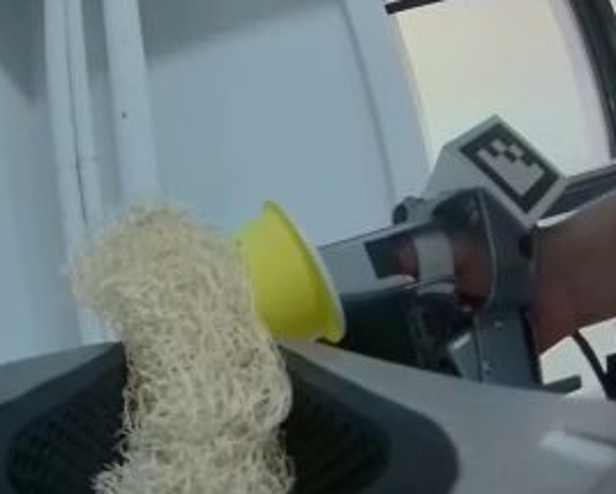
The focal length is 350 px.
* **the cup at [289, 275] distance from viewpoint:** 5.7 inches
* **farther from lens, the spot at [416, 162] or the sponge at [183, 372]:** The spot at [416, 162]
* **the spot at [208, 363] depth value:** 4.0 inches
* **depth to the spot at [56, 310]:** 35.6 inches
